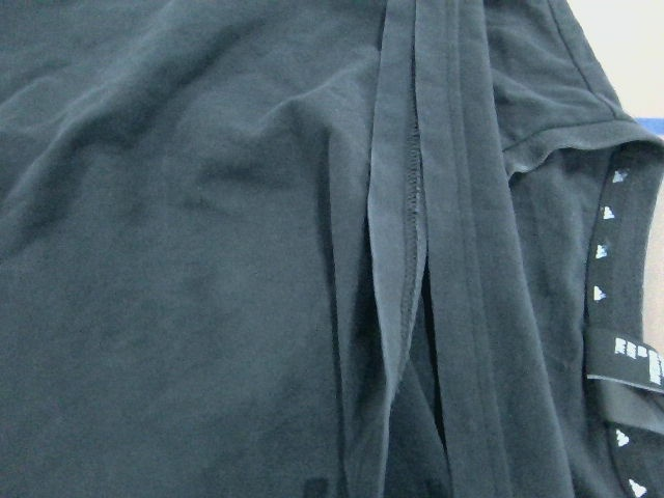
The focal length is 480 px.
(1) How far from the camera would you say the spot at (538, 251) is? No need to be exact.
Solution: It's about 22 centimetres away.
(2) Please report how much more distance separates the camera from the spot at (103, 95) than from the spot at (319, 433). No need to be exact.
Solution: 5 centimetres more distance.
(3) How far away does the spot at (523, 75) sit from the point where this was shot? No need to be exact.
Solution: I'd say 25 centimetres.
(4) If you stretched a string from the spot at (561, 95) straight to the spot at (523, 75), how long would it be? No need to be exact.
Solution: About 2 centimetres, straight-line.
